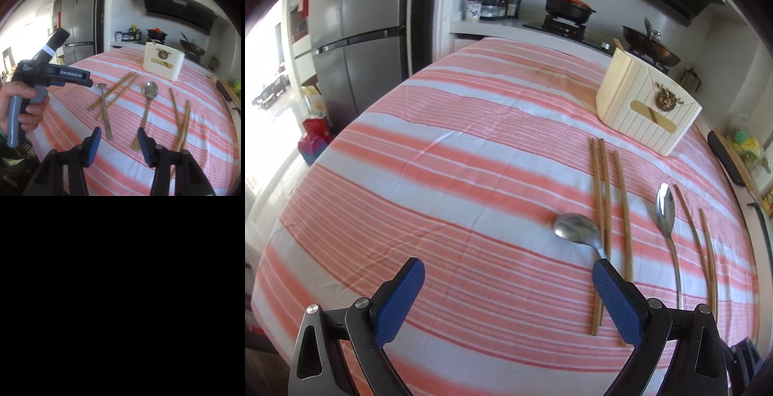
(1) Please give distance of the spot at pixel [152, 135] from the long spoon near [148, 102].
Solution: 0.091 m
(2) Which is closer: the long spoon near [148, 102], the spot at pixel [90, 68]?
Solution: the long spoon near [148, 102]
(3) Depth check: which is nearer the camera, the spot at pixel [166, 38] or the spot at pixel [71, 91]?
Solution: the spot at pixel [71, 91]
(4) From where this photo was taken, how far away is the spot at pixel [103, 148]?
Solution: 0.139 m
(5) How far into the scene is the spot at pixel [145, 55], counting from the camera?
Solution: 0.332 m
